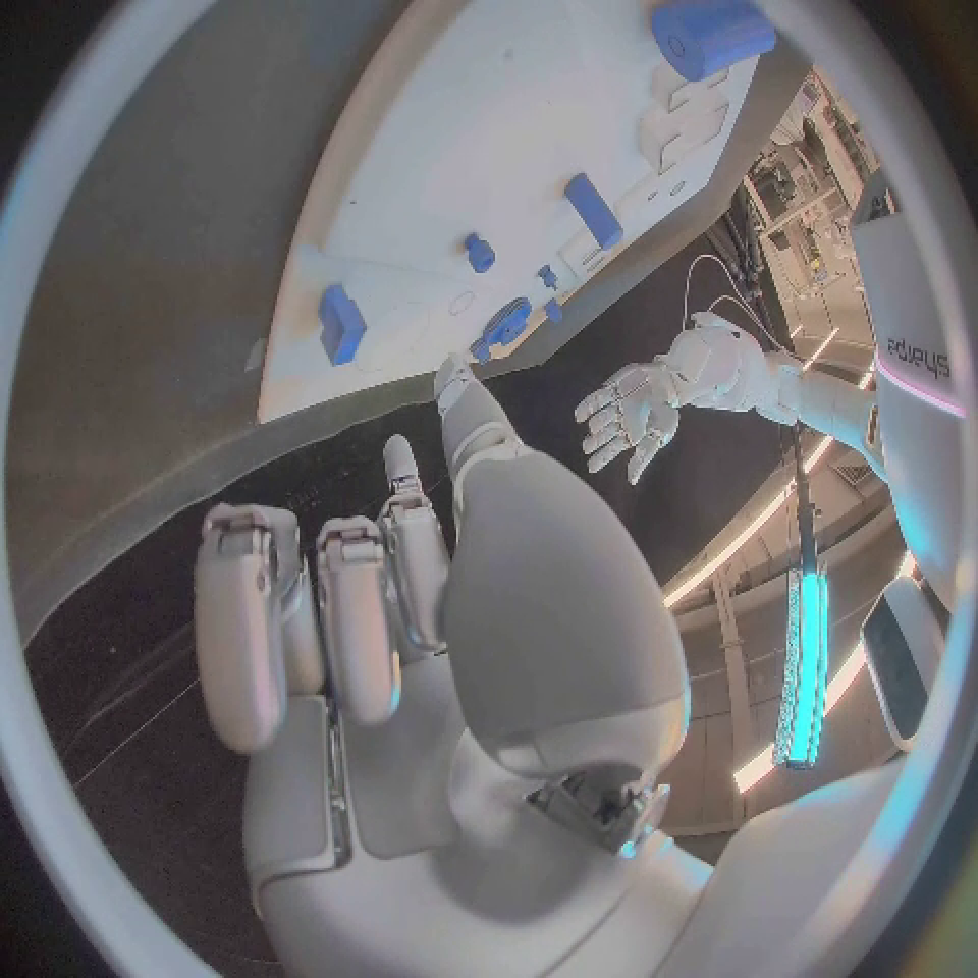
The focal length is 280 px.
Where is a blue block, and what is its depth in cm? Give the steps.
Position in the image: (345, 327)
Endpoints: (339, 285), (345, 362)
Span in the image = √((345 − 339)² + (362 − 285)²) = 77 px
Physical span ≈ 3.0 cm
Distance = focal length × physical span ÷ span in the image = 280 × 3.0 ÷ 77 = 10.9 cm
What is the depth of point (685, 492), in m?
1.04
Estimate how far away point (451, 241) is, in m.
0.11
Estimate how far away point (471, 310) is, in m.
0.23
